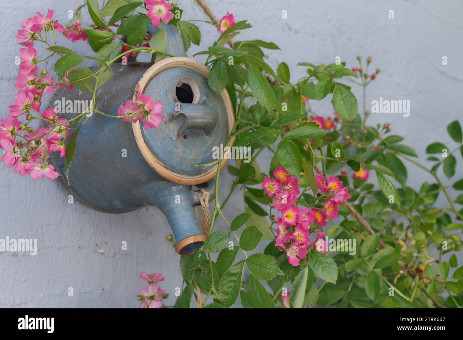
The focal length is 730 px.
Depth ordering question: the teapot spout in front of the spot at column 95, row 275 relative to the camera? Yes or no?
Yes.
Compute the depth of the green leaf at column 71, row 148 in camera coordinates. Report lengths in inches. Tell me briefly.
Depth: 24.1 inches.
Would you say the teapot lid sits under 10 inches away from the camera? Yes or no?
No.
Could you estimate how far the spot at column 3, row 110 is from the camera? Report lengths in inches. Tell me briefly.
Approximately 27.3 inches.
